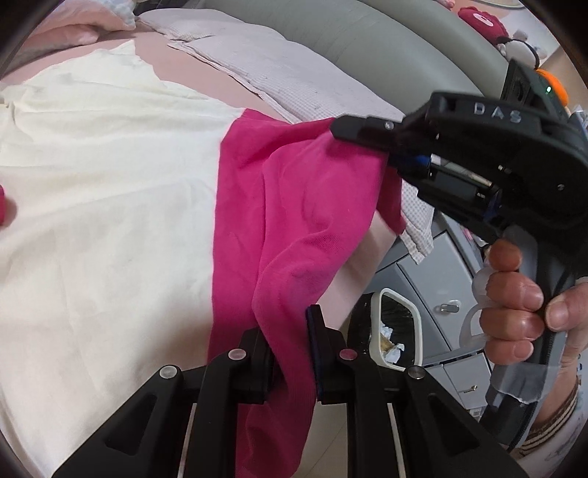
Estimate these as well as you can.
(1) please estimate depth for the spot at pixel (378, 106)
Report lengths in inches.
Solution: 16.9
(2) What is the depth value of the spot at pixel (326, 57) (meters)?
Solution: 0.553
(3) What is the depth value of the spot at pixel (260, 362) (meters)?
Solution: 0.075
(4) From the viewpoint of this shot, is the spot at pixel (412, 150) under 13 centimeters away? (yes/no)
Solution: Yes
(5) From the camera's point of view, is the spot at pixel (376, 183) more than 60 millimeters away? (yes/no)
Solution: Yes
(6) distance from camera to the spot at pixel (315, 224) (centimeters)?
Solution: 12.6
